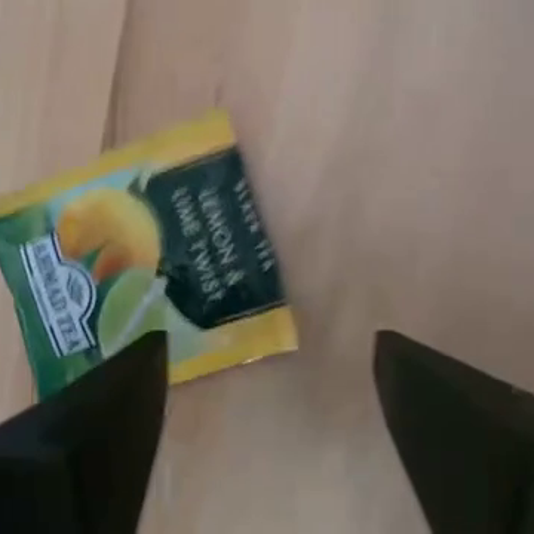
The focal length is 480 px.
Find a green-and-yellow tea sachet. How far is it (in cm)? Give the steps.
Position in the image: (132, 249)
Endpoints: (17, 309), (263, 226)
Span in pixels = √((263 − 17)² + (309 − 226)²) = 260 px
Real span ≈ 7.3 cm
Depth = focal length × real span / span in pixels = 480 × 7.3 / 260 = 13.5 cm
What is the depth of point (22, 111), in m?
0.138
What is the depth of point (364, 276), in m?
0.121
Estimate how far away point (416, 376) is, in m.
0.085
